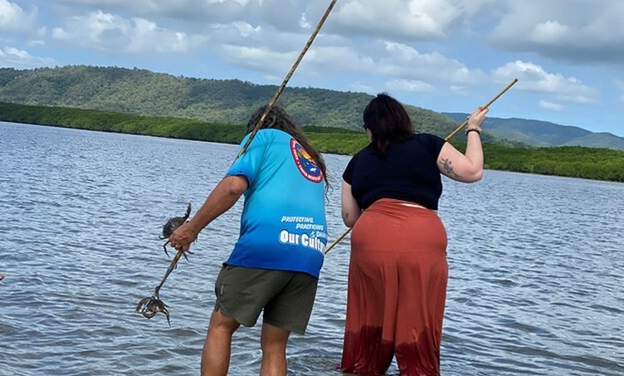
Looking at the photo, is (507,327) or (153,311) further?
(507,327)

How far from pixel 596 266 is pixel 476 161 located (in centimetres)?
1398

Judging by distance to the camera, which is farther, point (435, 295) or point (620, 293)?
point (620, 293)

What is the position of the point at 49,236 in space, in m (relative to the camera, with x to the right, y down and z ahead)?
(-5.15, 0.96, 15.26)

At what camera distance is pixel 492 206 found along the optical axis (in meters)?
41.2

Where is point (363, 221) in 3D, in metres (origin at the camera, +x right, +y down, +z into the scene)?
(0.44, 0.29, 6.75)

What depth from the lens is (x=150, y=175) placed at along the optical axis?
41.1m

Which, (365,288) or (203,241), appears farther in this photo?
(203,241)

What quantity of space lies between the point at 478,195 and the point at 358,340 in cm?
4637

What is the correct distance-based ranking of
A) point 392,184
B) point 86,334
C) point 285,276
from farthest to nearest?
point 86,334 > point 392,184 > point 285,276

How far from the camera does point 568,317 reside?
11.8 m

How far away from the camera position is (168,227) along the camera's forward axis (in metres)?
5.88

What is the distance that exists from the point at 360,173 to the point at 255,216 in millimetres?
1624

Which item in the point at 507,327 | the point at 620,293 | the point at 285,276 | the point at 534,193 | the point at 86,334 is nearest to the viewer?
the point at 285,276

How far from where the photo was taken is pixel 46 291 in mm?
10061

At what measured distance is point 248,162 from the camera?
216 inches

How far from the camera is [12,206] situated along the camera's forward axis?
792 inches

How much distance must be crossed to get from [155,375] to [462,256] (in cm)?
1241

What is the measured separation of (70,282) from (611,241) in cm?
2047

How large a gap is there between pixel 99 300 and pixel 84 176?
85.9 feet

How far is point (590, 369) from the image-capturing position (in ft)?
28.3

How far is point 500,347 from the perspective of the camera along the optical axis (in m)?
9.33

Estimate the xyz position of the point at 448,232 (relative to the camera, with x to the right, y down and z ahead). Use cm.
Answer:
(414, 136, 2374)
